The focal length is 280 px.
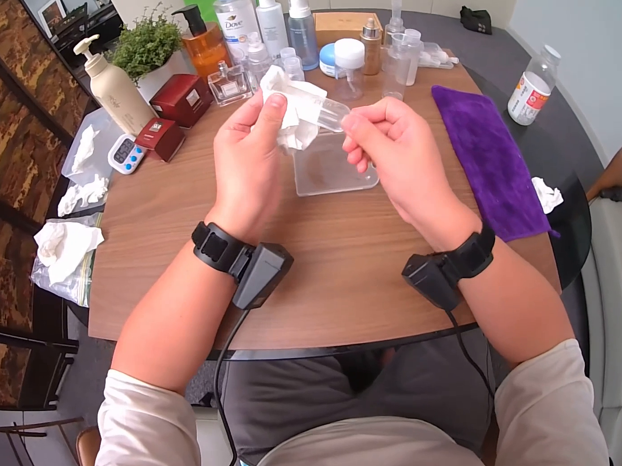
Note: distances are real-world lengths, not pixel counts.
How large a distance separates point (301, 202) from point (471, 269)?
222mm

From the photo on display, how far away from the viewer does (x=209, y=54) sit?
0.40 m

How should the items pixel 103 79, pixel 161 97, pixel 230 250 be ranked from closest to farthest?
pixel 230 250, pixel 103 79, pixel 161 97

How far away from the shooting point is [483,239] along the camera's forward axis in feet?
0.75

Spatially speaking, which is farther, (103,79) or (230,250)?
(103,79)

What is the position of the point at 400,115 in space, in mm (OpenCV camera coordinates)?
(87, -112, 240)

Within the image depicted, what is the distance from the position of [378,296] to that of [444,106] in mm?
349

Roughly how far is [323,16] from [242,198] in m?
0.57

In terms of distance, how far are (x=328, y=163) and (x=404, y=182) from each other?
0.598 feet

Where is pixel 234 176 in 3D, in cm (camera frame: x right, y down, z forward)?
(-7.2, -5.3, 25.0)

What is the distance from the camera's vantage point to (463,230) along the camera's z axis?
0.23 meters

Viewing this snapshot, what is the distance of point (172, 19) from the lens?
36.4 centimetres

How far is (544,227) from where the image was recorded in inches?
12.30

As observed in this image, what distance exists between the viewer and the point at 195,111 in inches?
16.93

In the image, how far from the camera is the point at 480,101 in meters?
0.41

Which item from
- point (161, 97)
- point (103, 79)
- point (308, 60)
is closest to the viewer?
point (103, 79)

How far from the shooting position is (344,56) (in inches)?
14.12

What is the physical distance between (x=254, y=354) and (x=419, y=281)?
0.848 ft

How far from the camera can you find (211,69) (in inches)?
16.73

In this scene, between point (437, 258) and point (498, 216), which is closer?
point (437, 258)

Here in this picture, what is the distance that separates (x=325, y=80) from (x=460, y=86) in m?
0.27

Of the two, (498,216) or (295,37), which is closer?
(498,216)

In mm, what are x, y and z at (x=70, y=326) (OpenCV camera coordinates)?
(-1166, 466, 911)
